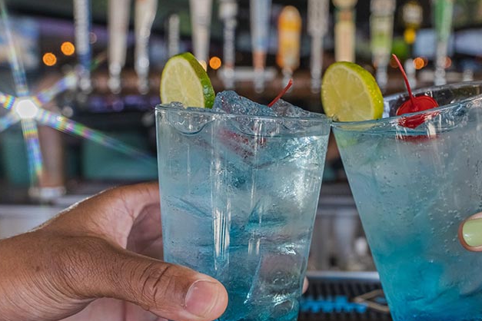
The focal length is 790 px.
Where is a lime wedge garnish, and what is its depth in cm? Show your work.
Pixel: (350, 94)
Opposite edges: (324, 74), (382, 115)
Size in pixels = sqrt((382 - 324)^2 + (115 - 74)^2) = 71 px
True size ≈ 4.1 cm
Distance from the camera = focal length * true size / size in pixels = 790 * 4.1 / 71 = 45.6 cm
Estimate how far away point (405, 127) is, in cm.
43.0
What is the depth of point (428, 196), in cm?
44.2
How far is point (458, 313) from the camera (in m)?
0.450
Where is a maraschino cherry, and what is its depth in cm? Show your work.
Pixel: (413, 103)
Opposite edges: (396, 55), (418, 124)
Size in pixels = sqrt((418 - 396)^2 + (124 - 55)^2) = 72 px
True size ≈ 4.3 cm
Distance from the camera = focal length * true size / size in pixels = 790 * 4.3 / 72 = 47.2 cm
